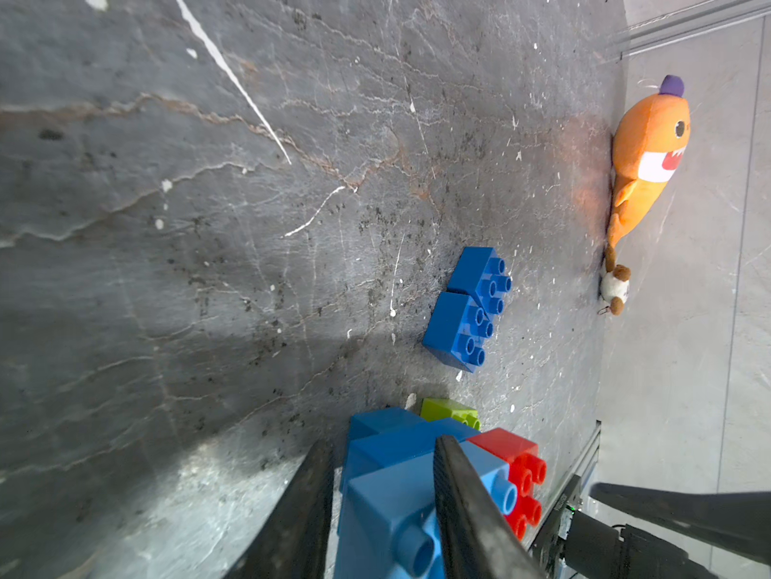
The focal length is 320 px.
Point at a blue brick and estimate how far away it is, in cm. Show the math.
Pixel: (479, 280)
Endpoints: (456, 266), (508, 291)
Apparent size = sqrt((508 - 456)^2 + (291 - 266)^2) = 58 px
Actual size: about 3.4 cm
Distance = focal length * actual size / apparent size = 320 * 3.4 / 58 = 18.8 cm
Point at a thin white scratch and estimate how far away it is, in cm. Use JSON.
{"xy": [219, 59], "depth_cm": 9.3}
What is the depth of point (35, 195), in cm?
6.9
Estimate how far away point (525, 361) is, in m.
0.302
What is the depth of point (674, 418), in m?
0.593
